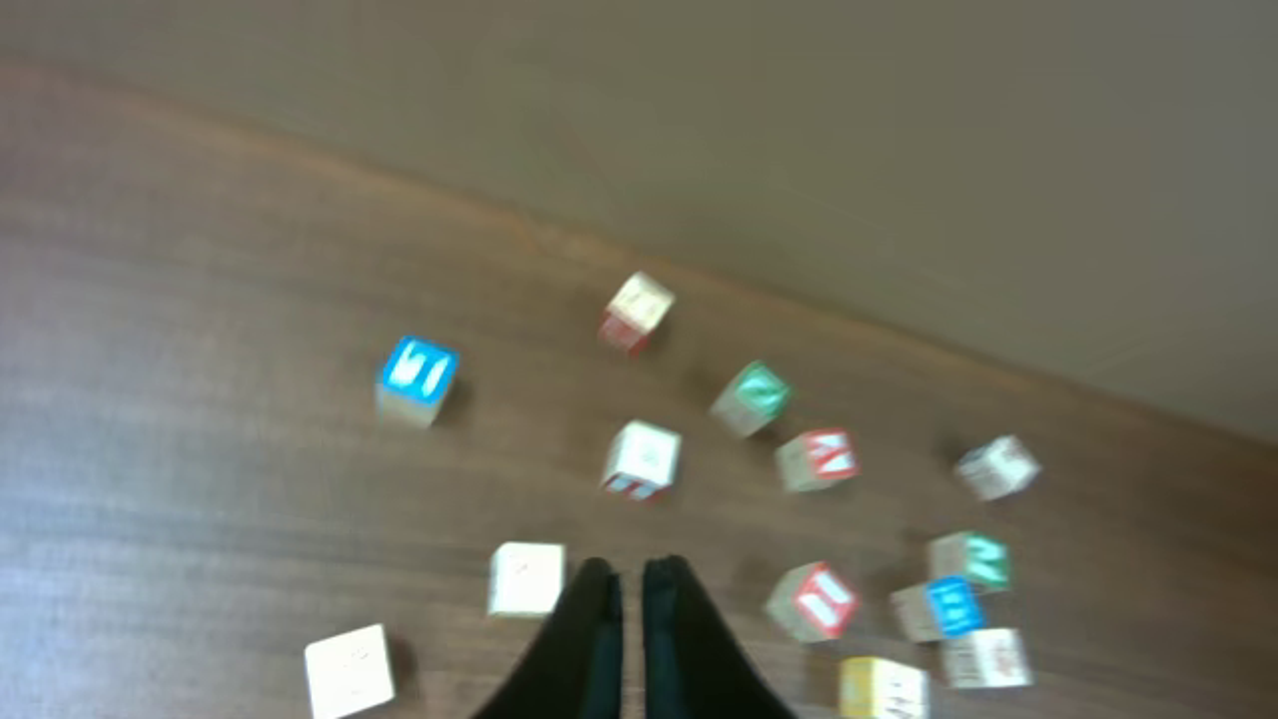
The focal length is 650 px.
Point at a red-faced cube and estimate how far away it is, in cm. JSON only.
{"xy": [809, 608], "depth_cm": 34.7}
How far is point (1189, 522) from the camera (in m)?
0.533
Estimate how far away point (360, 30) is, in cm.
33.5
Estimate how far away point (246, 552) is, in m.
0.299
